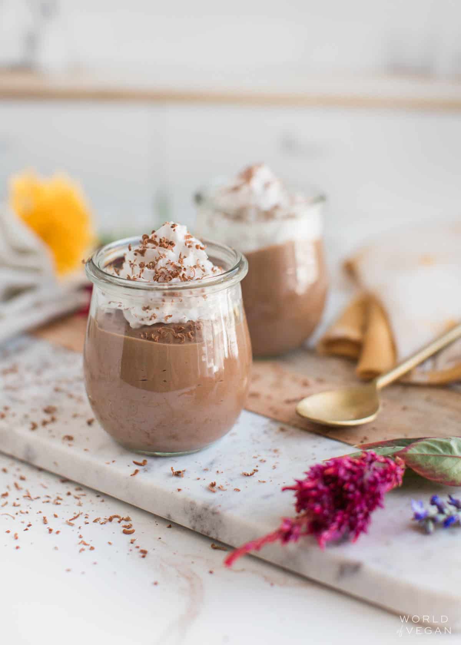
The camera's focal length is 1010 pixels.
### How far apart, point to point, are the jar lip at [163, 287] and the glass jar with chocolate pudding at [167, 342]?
~2.3 centimetres

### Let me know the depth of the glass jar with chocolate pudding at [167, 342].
~41.3 centimetres

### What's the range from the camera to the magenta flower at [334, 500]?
~37.4 centimetres

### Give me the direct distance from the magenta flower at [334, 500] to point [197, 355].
~8.6 centimetres

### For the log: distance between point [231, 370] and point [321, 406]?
~6.6 centimetres

